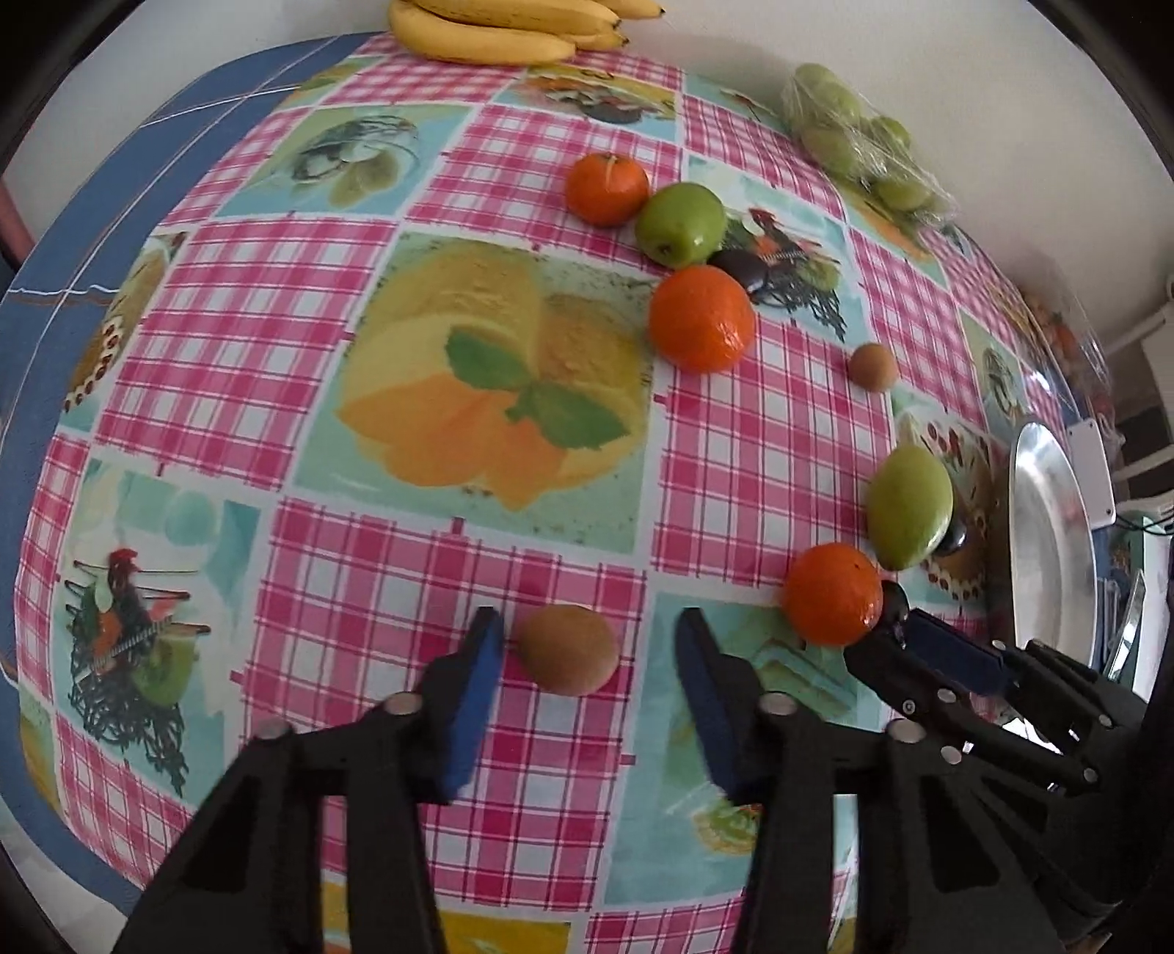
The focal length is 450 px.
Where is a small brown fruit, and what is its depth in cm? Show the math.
Location: (569, 650)
Edge pixels: (526, 671), (610, 629)
Apparent span = sqrt((610 - 526)**2 + (671 - 629)**2) = 94 px
Actual span ~ 2.6 cm
Depth = focal length * actual span / apparent span = 450 * 2.6 / 94 = 12.4 cm
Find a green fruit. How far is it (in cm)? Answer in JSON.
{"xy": [910, 492], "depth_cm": 14.2}
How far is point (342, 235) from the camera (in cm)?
15.0
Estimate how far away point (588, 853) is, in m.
0.12
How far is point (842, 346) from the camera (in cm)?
19.3
